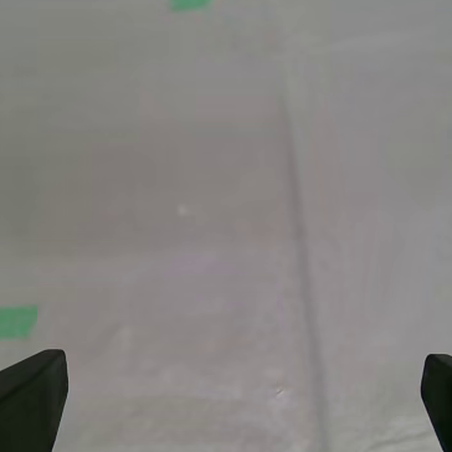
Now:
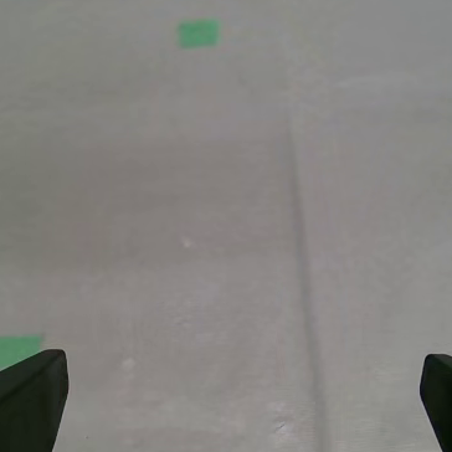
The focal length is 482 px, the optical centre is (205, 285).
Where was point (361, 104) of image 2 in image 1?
[358, 67]
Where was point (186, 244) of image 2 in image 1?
[182, 212]
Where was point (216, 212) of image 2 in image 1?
[211, 180]
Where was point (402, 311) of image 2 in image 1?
[399, 276]
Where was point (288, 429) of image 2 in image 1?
[286, 394]
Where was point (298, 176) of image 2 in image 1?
[294, 142]
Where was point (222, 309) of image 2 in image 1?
[219, 277]
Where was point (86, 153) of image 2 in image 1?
[78, 121]
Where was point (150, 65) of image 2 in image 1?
[142, 30]
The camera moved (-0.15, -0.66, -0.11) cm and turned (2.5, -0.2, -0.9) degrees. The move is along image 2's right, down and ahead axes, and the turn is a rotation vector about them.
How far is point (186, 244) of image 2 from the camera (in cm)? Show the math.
Same point in image 1: (182, 212)
Lens distortion: small
Corrected for the turn = (182, 212) rotated by (-2.5, 0.2, 0.9) degrees = (185, 233)
Shift in y = 233 − 244 = -11 px
Pixels from centre = 233 − 285 = -52 px
Depth = (focal length × move down − pixels from centre × move ahead) / shift = (482 × (-0.66) − (-52) × (-0.11)) / (-11) = (-318.12 − 5.72) / (-11) = -323.84 / (-11) = 29.4 cm
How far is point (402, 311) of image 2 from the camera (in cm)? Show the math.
Same point in image 1: (399, 276)
Lens distortion: small
Corrected for the turn = (399, 276) rotated by (-2.5, 0.2, 0.9) degrees = (401, 300)
Shift in y = 300 − 311 = -11 px
Pixels from centre = 300 − 285 = 15 px
Depth = (focal length × move down − pixels from centre × move ahead) / shift = (482 × (-0.66) − 15 × (-0.11)) / (-11) = (-318.12 − (-1.65)) / (-11) = -316.47 / (-11) = 28.8 cm
